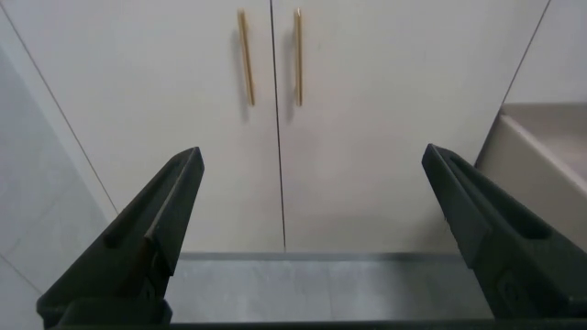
How much farther from the viewer is the spot at pixel (404, 234) than the spot at pixel (27, 148)?
a: 92.1 inches b: 19.1 inches c: 41.9 inches d: 8.7 inches
Answer:
d
What's the depth to the spot at pixel (287, 156)?
a: 11.6 inches b: 23.6 inches
Answer:
b
I need to know which of the spot at pixel (324, 147) and the spot at pixel (361, 224) is farther from the camera.
a: the spot at pixel (324, 147) b: the spot at pixel (361, 224)
Answer:
b
What distance separates the spot at pixel (159, 51) from the camera?
a: 18.7 inches b: 39.2 inches
Answer:
a
Give me the range from the camera to the spot at pixel (292, 137).
a: 22.5 inches b: 11.0 inches
Answer:
a
